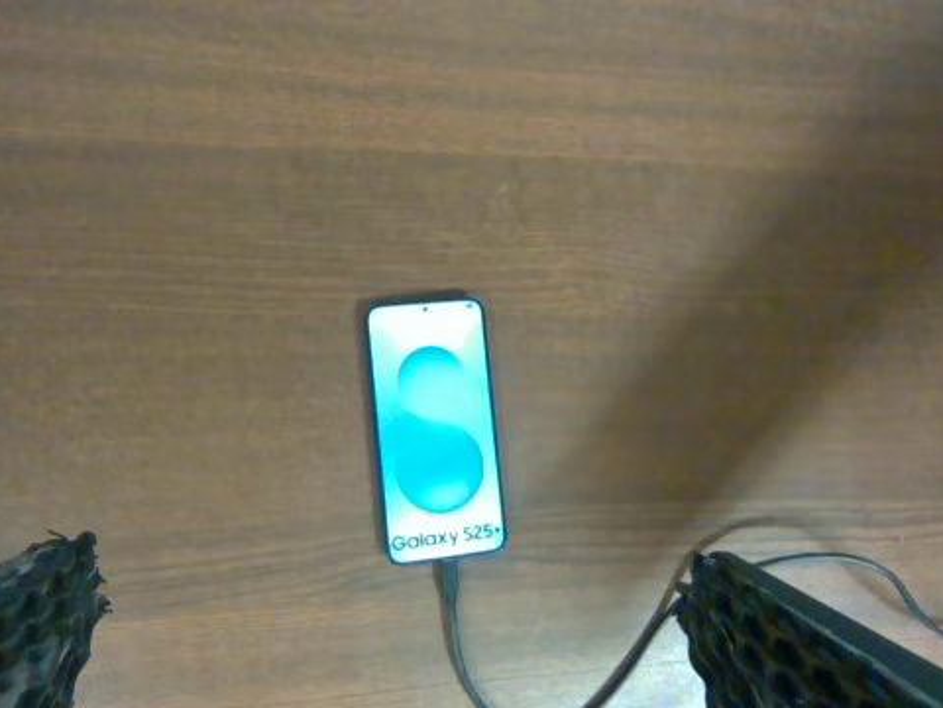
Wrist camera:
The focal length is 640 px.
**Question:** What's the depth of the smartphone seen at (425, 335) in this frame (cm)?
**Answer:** about 39.6cm

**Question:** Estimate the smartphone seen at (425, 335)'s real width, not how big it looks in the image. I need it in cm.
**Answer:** about 7.4cm

